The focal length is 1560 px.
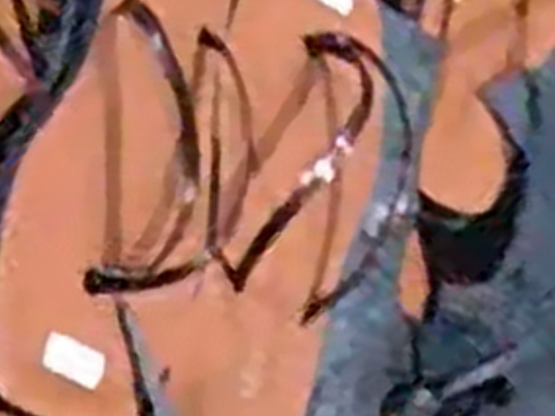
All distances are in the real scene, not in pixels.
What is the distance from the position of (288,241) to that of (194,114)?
0.063 metres

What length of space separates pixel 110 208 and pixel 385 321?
0.513ft

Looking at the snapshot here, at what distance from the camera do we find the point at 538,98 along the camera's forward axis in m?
0.771

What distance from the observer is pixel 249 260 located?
611 millimetres

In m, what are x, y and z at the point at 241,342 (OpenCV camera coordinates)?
(-0.014, 0.052, 0.605)

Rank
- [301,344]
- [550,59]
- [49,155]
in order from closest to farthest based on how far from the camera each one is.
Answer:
[49,155] < [301,344] < [550,59]

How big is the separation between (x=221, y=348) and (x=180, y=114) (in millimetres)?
92

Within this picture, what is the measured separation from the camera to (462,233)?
0.719 m

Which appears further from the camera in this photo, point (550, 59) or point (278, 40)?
point (550, 59)

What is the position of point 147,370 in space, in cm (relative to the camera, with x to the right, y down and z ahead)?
(-4.8, 6.0, 57.5)

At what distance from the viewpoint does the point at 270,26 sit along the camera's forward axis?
0.647 m

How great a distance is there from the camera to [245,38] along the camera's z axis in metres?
0.635

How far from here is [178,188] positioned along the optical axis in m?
0.602

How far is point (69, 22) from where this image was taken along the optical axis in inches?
22.89

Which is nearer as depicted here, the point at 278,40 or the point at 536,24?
the point at 278,40

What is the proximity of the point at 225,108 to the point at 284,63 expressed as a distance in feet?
0.128

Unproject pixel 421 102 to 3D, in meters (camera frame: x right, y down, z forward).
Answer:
(0.065, -0.048, 0.725)

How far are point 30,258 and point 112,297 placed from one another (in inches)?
1.40

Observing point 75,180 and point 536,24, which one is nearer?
point 75,180

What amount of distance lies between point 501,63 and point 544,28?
0.130ft

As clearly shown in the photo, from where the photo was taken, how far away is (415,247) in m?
0.705

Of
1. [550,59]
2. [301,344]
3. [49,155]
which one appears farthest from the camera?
[550,59]

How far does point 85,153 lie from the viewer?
57.3 centimetres
